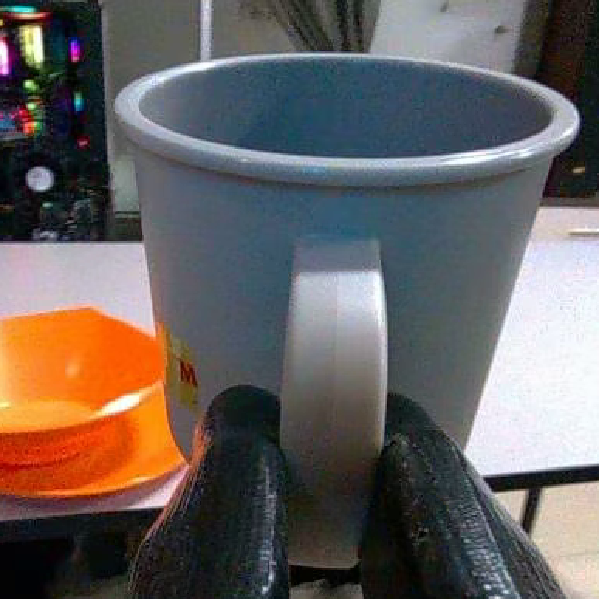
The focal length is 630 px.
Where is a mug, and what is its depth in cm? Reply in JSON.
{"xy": [341, 201], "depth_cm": 8.3}
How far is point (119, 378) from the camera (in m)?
0.436
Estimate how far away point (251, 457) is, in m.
0.072
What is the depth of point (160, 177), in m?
0.100
